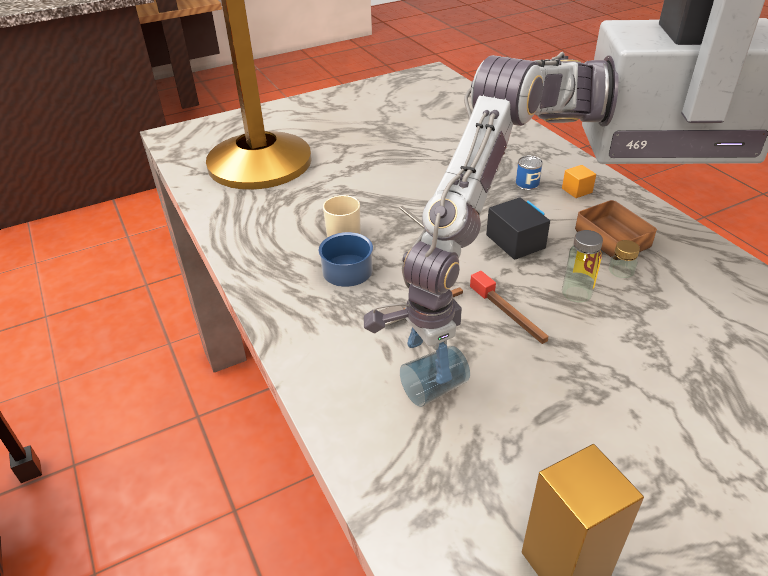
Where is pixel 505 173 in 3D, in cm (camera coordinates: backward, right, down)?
(-156.3, 29.2, -27.5)

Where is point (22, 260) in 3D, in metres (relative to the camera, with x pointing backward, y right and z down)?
(-2.766, -1.535, -0.117)

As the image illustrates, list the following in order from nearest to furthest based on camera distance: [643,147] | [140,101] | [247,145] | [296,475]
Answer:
[643,147] → [247,145] → [296,475] → [140,101]

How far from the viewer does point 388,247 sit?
134.9 centimetres

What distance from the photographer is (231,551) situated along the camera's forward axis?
1.748 metres

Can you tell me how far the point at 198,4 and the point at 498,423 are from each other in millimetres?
3258

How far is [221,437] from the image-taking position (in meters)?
2.035

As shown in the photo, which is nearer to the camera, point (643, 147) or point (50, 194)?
point (643, 147)

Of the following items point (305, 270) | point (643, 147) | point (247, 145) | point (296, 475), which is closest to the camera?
point (643, 147)

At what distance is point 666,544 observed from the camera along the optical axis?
2.768 ft

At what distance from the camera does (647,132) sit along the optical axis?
1.135 m

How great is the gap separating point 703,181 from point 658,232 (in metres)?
2.019

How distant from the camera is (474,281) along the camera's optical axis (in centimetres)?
122.4

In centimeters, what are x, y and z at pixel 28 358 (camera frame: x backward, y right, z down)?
(-232.1, -126.6, 25.1)

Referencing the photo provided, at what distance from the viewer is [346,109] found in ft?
6.086

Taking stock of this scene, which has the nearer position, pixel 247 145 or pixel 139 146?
pixel 247 145

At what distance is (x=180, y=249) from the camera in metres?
1.903

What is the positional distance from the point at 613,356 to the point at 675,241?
38.4cm

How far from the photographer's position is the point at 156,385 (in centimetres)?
220.7

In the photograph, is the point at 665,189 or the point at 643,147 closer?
the point at 643,147

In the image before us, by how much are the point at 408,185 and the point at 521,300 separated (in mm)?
460

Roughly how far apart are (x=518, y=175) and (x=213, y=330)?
1148mm

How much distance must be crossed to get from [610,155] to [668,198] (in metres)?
2.053
